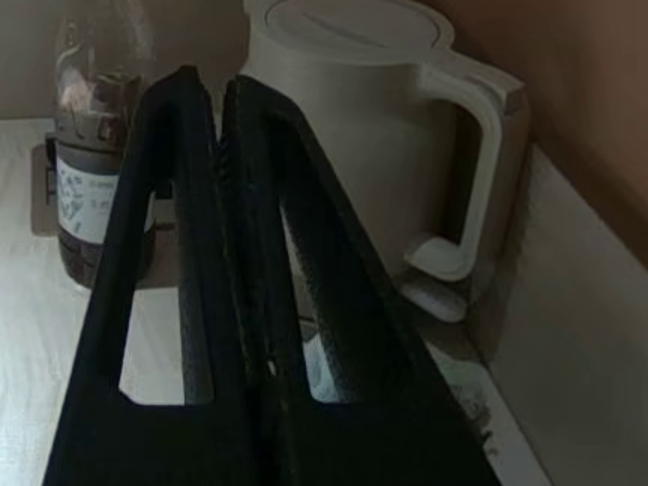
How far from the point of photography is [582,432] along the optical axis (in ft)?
1.677

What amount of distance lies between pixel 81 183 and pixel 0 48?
245 millimetres

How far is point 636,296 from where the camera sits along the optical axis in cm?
45.3

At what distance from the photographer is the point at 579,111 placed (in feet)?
1.682

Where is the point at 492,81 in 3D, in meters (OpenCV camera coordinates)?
(0.083, -0.083, 0.508)

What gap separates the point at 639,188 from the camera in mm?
473

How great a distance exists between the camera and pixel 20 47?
29.89 inches

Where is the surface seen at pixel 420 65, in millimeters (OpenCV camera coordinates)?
(49, -94, 520)

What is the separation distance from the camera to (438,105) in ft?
1.774

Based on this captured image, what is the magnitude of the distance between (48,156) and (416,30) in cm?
33.1

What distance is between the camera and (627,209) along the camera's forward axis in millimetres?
482

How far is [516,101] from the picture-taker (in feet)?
1.667

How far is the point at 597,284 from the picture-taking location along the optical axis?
48.3cm

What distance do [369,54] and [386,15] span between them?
52 mm

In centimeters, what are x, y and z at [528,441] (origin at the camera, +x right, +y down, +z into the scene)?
(10.7, 10.6, 56.4)
